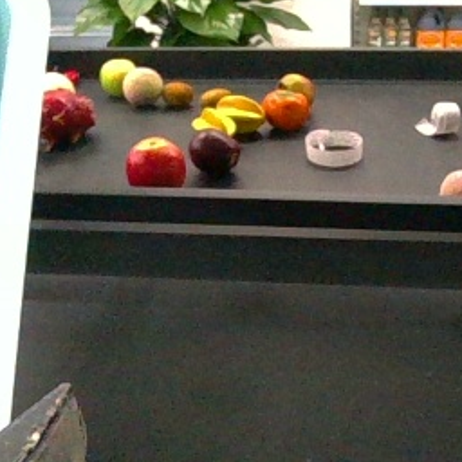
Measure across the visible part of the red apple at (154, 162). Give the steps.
Actual size: about 8.8 cm
Edge pixels: (127, 162), (184, 162)
Size in pixels = 184 - 127 = 57 px
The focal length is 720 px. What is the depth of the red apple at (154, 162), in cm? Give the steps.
Distance = focal length * actual size / size in pixels = 720 * 8.8 / 57 = 111.2 cm
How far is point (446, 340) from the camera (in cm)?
81.3
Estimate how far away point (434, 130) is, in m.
1.288
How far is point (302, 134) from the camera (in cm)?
131.6
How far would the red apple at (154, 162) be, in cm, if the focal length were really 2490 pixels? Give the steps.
Distance = focal length * actual size / size in pixels = 2490 * 8.8 / 57 = 384.4 cm
